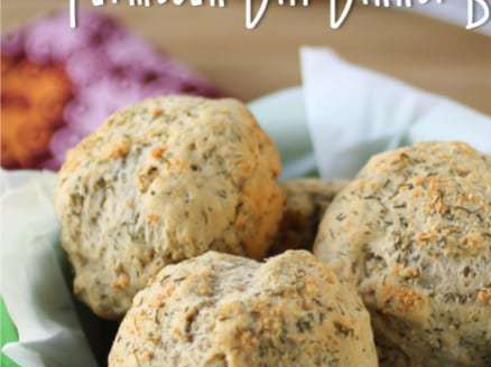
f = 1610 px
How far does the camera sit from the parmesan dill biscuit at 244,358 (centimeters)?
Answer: ~43.7 centimeters.
